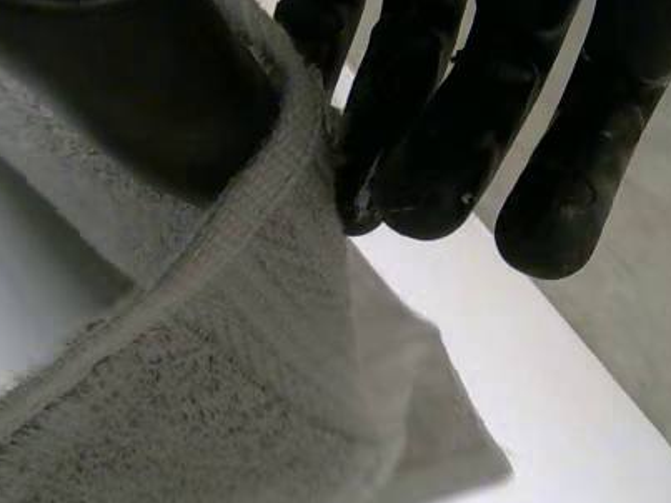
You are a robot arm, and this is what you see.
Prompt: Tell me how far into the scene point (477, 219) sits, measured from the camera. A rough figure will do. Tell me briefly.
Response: Seen from the camera, point (477, 219) lies at a depth of 73 centimetres.

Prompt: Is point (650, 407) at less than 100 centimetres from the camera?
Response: Yes

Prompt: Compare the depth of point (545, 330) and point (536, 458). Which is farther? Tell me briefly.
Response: Comparing point (536, 458) and point (545, 330), the more distant object is point (545, 330).

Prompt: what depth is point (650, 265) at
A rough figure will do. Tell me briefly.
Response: The camera is separated from point (650, 265) by 65 centimetres.

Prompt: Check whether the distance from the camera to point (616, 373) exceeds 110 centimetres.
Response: No

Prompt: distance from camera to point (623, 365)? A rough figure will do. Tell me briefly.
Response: In camera coordinates, point (623, 365) has a depth of 67 centimetres.

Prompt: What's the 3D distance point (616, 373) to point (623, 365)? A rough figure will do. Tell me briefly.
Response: Measured in 3D, the distance from point (616, 373) to point (623, 365) is 1 centimetre.

